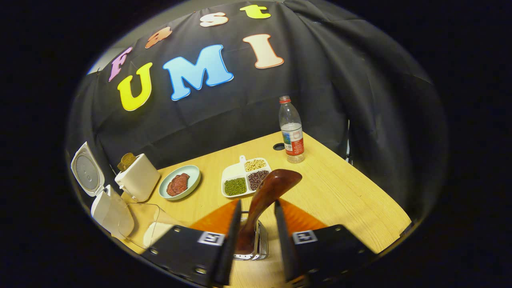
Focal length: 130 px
* **the small bottle @ 290,124 aperture needed:** 5.4 cm
* **the dark wooden spoon @ 281,179 z distance from camera:** 10.3 cm
* **sensor-to-white divided dish @ 233,172 distance:** 40.4 cm
